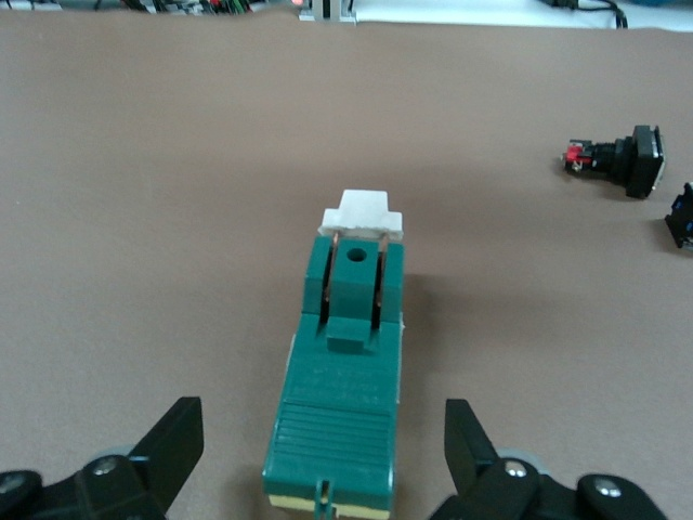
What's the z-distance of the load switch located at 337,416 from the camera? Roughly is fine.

15 centimetres

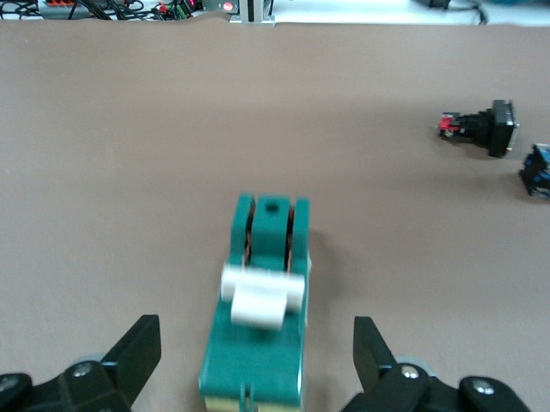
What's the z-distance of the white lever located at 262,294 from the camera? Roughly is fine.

15 centimetres

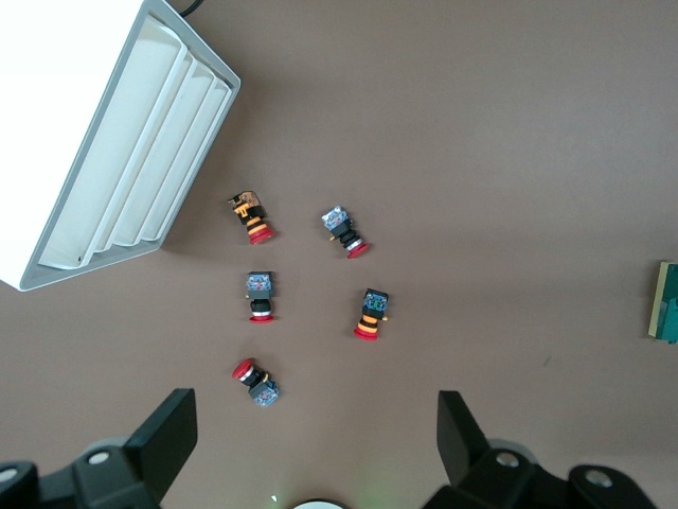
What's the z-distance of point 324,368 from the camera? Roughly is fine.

67 centimetres

